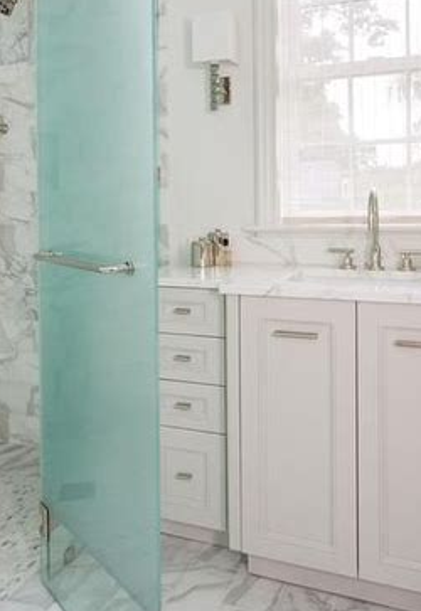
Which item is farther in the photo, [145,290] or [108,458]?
[108,458]

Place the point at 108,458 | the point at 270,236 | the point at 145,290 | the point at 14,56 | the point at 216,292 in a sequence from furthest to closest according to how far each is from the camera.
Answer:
the point at 14,56 > the point at 270,236 > the point at 216,292 > the point at 108,458 > the point at 145,290

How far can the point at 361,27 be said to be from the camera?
224 centimetres

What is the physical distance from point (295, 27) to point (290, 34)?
3 cm

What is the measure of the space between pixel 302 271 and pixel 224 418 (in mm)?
627

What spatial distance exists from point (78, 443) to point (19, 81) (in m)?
1.99

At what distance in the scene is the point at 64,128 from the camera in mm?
1714

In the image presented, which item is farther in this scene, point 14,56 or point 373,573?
point 14,56

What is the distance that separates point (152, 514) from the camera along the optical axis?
4.83ft

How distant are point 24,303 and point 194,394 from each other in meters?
1.36

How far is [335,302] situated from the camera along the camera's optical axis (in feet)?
5.93

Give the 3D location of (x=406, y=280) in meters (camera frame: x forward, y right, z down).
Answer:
(2.11, 0.70, -0.09)

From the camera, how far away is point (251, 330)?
1.95 metres

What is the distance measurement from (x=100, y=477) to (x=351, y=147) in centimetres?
152

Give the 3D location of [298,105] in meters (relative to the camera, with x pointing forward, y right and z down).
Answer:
(2.40, 0.37, -0.84)

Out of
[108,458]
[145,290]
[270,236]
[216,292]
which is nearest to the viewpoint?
[145,290]

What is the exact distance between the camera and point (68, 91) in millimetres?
1676

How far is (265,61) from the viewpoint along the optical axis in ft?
7.75

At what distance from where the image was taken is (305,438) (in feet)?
6.27

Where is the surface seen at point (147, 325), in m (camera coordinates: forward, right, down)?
(1.41, -0.14, 0.04)

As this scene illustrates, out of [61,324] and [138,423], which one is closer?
[138,423]

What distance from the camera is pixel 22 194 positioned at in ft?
9.96

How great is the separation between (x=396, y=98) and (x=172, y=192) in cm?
104
